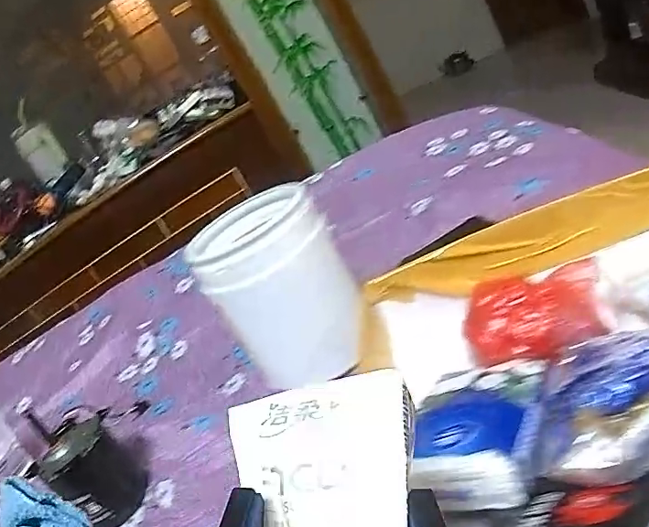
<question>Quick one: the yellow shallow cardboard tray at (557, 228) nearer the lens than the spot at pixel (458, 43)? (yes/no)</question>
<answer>yes</answer>
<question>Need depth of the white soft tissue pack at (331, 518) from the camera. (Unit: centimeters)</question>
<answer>10.5</answer>
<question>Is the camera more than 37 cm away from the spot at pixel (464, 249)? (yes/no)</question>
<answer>no</answer>
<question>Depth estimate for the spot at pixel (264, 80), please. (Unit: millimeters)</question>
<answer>1317</answer>
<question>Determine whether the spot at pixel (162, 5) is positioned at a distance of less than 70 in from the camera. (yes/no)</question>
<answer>yes</answer>
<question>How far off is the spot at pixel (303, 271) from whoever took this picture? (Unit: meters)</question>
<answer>0.314</answer>
